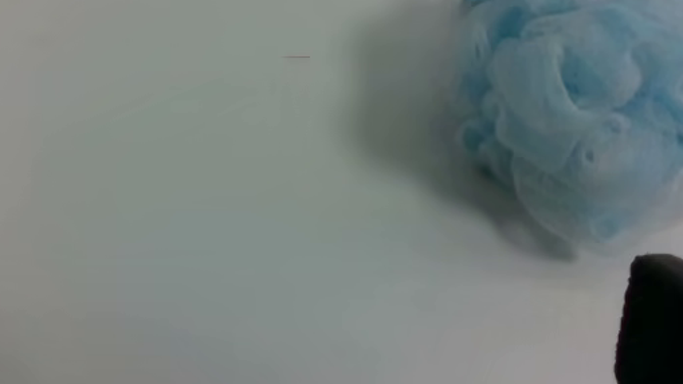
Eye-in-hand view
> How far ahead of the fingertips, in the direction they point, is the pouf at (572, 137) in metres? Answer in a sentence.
The gripper's remaining advance to be level with the pouf at (572, 137) is 0.205 m.
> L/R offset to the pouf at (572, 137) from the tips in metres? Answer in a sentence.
In the left-right direction, the pouf at (572, 137) is displaced from the claw by 0.125 m right.
